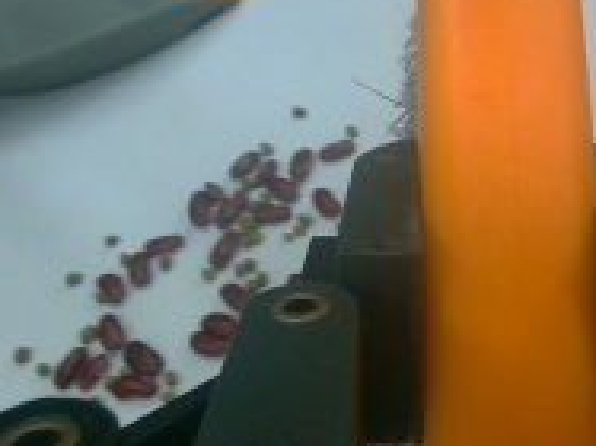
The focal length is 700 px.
Of the two, the beans at (224, 246) and the handle at (508, 144), which is closest to the camera? Format: JSON
=> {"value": "handle"}
The spot at (514, 422) is how far from the camera? Give it in m. Format: JSON
=> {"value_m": 0.074}
From this vantage point, how far off is the dustpan at (4, 1)? Give it in m. Format: JSON
=> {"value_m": 0.429}
the spot at (71, 390) vs the spot at (167, 23), which is further away
Format: JSON
=> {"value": "spot at (167, 23)"}
Guess how far the spot at (192, 87) is from the lens. Give it in m. Format: JSON
=> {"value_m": 0.345}
How far does the camera sit from the spot at (466, 390)? Give it in m. Format: JSON
=> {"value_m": 0.076}
